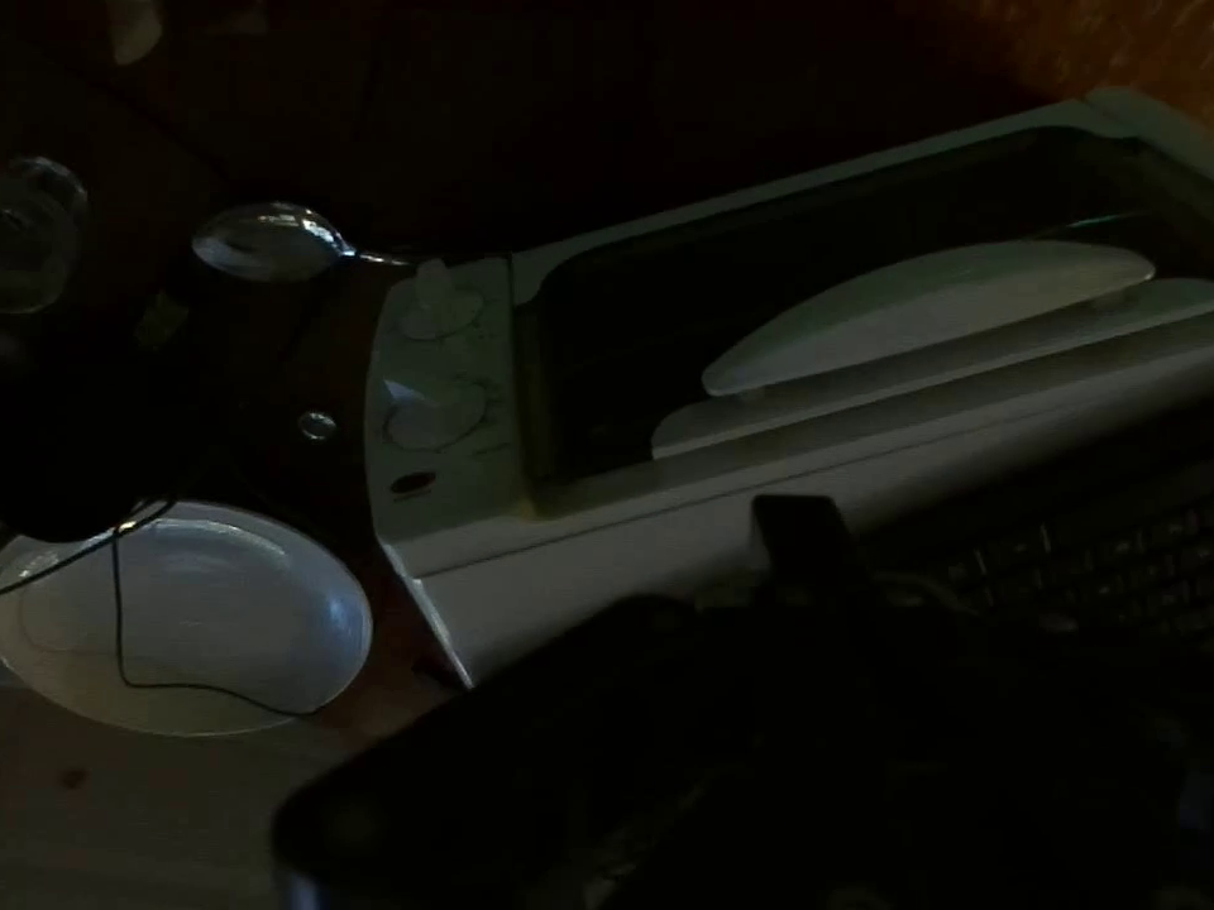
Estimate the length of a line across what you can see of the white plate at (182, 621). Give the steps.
Physical span ≈ 22.5 cm
Opposite edges: (5, 665), (360, 585)
Span in pixels = √((360 - 5)² + (665 - 585)²) = 364 px
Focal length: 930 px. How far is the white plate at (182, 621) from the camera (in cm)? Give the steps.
Distance from the camera = focal length · physical span / span in pixels = 930 · 22.5 / 364 = 57.5 cm
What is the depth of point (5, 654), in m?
0.56
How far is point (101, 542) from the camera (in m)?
0.51
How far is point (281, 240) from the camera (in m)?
0.43
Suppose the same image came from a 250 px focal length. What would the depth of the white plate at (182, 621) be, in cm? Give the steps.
Distance from the camera = focal length · physical span / span in pixels = 250 · 22.5 / 364 = 15.5 cm
